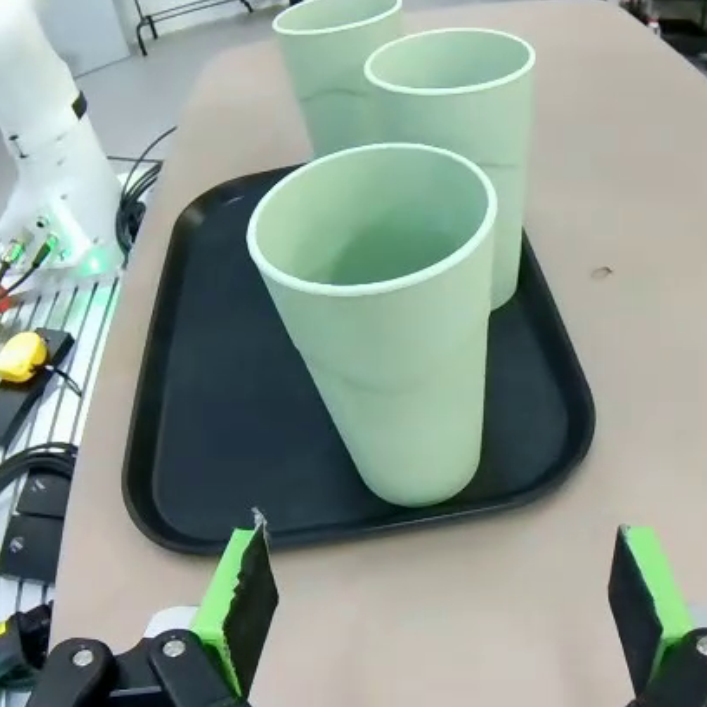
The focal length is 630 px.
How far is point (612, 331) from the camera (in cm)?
37.9
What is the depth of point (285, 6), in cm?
352.8
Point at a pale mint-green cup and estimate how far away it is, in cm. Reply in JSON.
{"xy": [373, 241], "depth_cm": 26.6}
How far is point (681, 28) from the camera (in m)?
2.542
